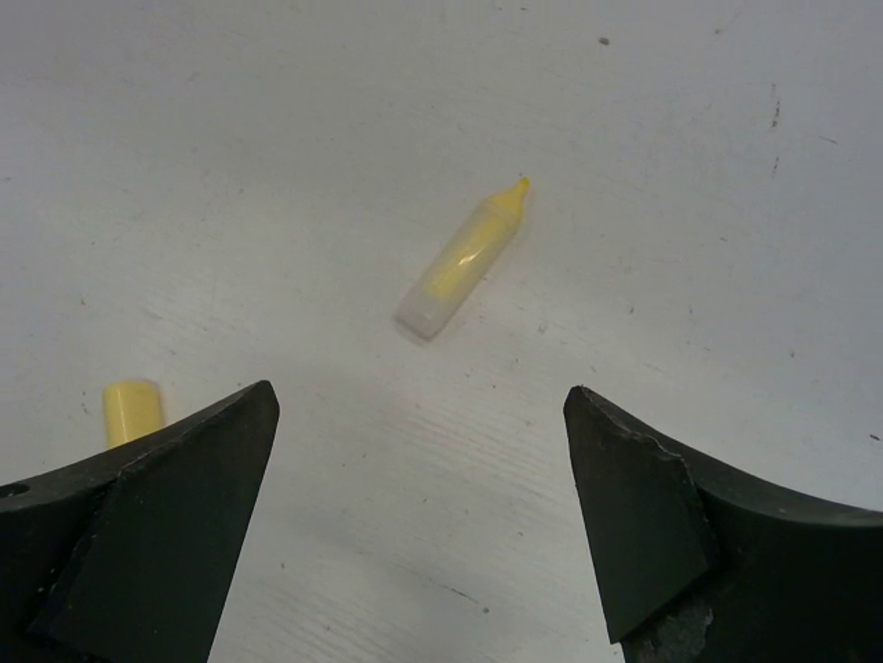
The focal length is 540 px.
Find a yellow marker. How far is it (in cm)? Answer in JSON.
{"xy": [455, 272], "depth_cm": 27.0}
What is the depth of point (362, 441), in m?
0.253
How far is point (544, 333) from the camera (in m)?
0.271
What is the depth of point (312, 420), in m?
0.256
